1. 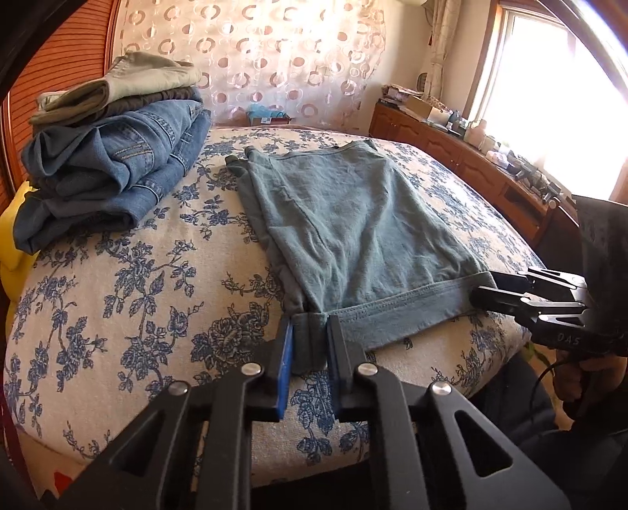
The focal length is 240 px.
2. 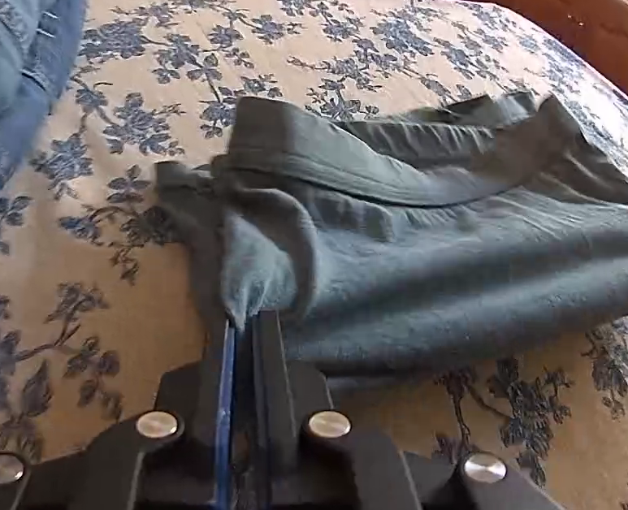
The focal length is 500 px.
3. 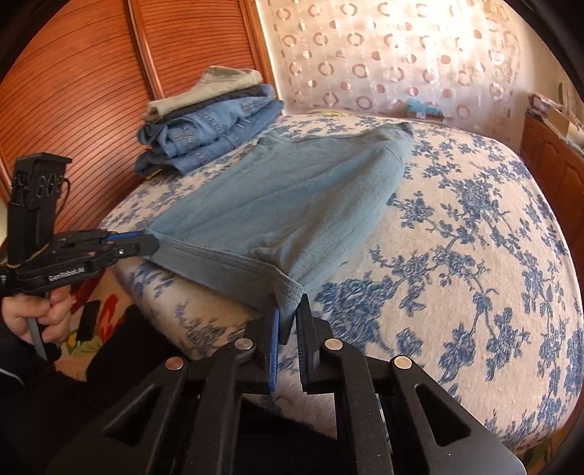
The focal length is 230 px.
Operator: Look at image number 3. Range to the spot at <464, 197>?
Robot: 180 millimeters
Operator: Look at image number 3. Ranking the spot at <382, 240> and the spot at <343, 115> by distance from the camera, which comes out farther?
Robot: the spot at <343, 115>
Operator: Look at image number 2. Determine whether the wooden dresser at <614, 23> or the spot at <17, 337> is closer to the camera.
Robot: the spot at <17, 337>
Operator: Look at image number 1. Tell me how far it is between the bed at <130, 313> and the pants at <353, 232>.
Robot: 177 millimeters
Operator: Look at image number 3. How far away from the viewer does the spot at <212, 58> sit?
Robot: 791 millimeters
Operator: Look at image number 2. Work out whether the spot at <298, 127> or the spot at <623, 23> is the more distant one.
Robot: the spot at <623, 23>
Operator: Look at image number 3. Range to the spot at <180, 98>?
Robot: 279 millimeters
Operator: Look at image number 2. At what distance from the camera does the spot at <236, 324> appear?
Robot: 121 millimeters
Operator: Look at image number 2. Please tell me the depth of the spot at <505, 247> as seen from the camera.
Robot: 176 millimeters
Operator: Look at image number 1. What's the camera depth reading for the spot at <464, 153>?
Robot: 1226 millimeters
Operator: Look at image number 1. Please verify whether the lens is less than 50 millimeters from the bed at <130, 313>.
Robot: no
